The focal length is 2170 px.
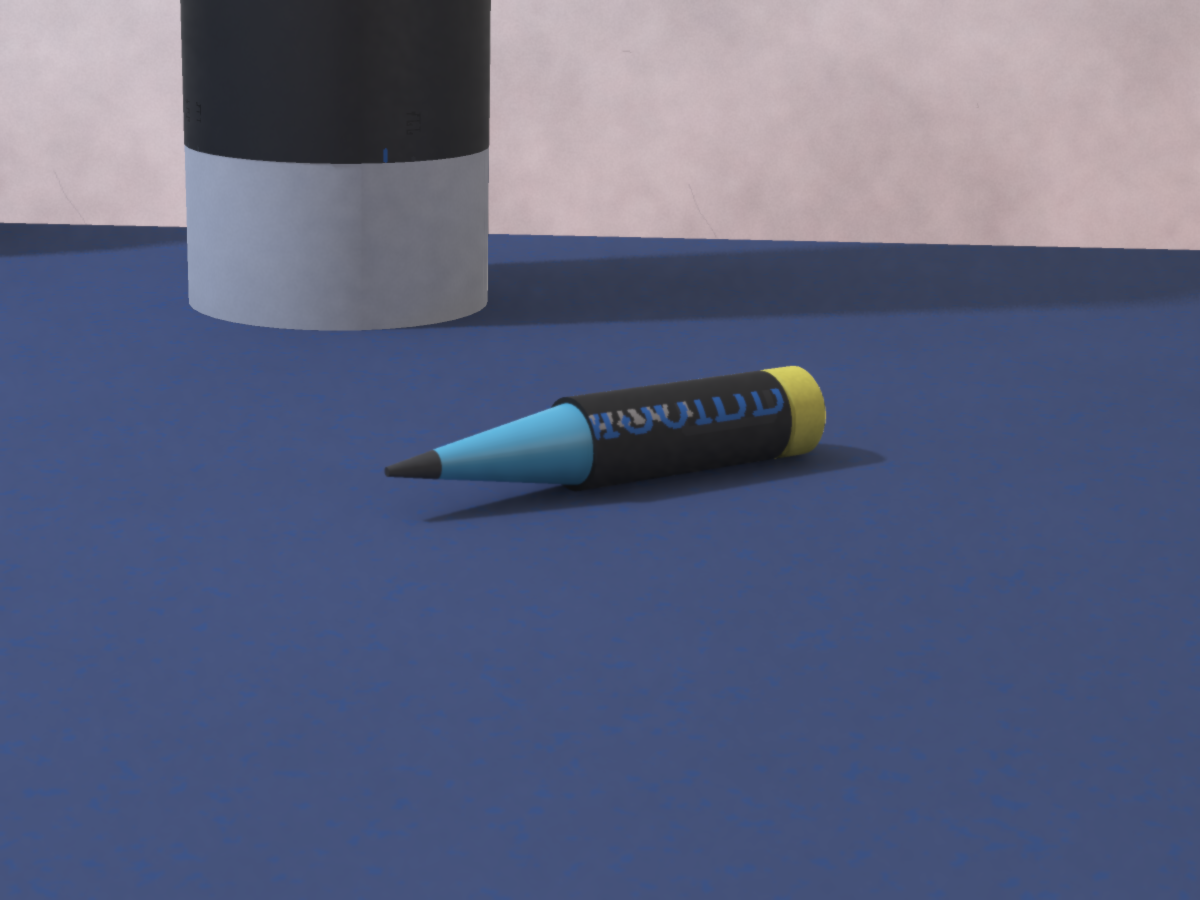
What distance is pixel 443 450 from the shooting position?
37.4 cm

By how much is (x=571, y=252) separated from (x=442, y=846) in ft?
1.296

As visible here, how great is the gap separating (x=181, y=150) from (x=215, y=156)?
1.075 ft

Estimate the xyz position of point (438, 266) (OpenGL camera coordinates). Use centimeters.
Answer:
(-3.9, 4.5, -52.7)

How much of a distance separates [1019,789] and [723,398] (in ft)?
0.472

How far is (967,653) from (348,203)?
24.3 cm

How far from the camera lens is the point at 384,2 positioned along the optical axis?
1.647 feet

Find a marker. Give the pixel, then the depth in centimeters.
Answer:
[640, 433], 38.8 centimeters

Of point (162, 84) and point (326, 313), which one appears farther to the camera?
point (162, 84)

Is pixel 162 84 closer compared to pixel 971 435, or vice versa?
pixel 971 435

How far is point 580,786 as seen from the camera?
0.875 ft

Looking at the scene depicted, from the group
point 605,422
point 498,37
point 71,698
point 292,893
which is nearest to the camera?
point 292,893

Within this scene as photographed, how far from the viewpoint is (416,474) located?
14.61 inches

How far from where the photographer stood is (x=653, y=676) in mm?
303

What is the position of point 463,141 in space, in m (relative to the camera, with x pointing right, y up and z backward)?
(-0.033, 0.075, -0.526)

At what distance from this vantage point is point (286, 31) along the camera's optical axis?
0.501 meters

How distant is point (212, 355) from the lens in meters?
0.491

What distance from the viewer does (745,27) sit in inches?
32.41
